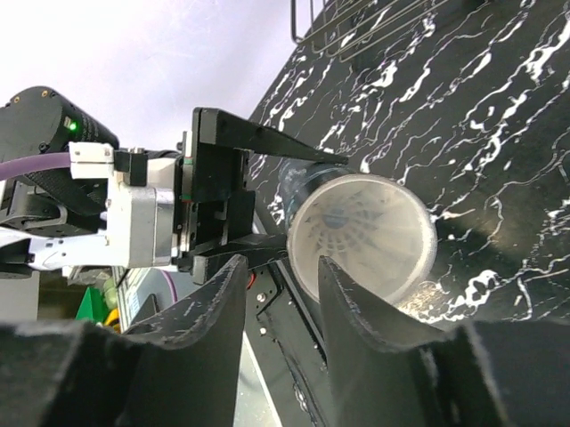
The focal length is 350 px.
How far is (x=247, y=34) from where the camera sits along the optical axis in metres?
0.65

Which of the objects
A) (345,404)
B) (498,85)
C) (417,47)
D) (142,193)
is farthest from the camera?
(417,47)

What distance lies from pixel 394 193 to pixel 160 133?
2.141ft

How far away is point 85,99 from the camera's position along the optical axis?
0.61m

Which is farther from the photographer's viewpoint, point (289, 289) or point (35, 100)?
point (289, 289)

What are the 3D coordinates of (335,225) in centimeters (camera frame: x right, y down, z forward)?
(2.6, 0.5, 19.7)

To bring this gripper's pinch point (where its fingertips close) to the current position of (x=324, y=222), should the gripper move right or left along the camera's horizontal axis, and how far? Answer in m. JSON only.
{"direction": "right", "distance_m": 0.022}

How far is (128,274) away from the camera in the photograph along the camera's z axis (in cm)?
102.3

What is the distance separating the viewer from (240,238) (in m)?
0.29

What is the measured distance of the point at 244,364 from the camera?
591 mm

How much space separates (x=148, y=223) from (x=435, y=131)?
0.38 meters

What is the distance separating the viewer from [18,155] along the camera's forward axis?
20.3 centimetres

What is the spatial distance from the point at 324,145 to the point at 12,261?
468 millimetres

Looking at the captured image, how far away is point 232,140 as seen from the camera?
0.23 m

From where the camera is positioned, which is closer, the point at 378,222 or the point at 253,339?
the point at 378,222

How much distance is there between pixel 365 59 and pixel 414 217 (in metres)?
0.45

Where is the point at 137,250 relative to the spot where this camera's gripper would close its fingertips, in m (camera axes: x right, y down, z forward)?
(-0.073, -0.003, 0.022)

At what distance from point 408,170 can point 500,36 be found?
183 mm

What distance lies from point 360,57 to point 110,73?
1.397 ft

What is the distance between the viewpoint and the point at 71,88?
0.59 metres

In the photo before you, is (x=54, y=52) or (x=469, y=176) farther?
(x=54, y=52)

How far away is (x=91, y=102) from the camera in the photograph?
0.62 m

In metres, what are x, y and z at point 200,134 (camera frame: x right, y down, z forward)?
(-0.054, -0.051, 0.216)

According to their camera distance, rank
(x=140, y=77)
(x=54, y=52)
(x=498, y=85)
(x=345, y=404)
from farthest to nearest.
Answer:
(x=140, y=77), (x=54, y=52), (x=498, y=85), (x=345, y=404)

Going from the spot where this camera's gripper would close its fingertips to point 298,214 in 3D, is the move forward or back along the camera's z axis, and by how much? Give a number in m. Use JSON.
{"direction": "forward", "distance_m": 0.041}

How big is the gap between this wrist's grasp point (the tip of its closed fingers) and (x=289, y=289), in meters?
0.42

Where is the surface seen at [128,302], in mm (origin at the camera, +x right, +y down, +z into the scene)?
(-452, 240, 981)
